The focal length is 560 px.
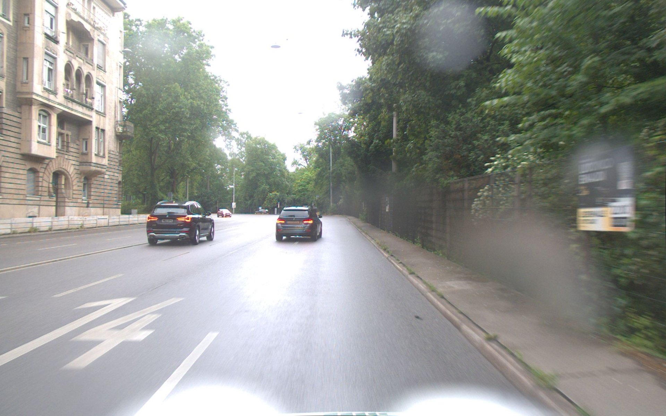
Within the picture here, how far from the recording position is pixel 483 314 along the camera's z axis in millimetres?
7211

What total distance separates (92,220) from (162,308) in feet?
112

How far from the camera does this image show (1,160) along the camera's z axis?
3294 cm

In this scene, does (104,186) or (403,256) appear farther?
(104,186)

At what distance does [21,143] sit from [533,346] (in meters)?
37.0

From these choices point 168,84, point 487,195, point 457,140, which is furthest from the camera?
point 168,84

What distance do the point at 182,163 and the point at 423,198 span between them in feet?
208

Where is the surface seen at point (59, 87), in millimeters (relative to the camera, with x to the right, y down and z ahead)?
(-18817, -7514, 37791)

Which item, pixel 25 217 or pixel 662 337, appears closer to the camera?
pixel 662 337

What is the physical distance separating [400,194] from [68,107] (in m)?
26.5

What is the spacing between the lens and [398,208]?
83.3 feet

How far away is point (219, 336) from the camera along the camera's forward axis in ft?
21.7

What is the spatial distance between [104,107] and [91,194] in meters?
6.86

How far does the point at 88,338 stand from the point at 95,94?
41.6 meters

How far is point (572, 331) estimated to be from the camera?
604 centimetres

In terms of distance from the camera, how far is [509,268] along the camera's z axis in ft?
36.6

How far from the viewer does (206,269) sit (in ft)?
42.9

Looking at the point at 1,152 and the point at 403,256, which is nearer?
the point at 403,256

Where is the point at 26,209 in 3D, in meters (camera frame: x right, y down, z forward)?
(-19.82, 0.27, 35.54)

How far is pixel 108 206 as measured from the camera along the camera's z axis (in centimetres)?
4851

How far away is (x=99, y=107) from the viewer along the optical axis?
147 ft

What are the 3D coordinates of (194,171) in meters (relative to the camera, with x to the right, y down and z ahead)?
(-20.17, -4.42, 78.49)

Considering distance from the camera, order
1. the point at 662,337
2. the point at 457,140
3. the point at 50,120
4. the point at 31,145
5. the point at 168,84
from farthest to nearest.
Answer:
1. the point at 168,84
2. the point at 50,120
3. the point at 31,145
4. the point at 457,140
5. the point at 662,337
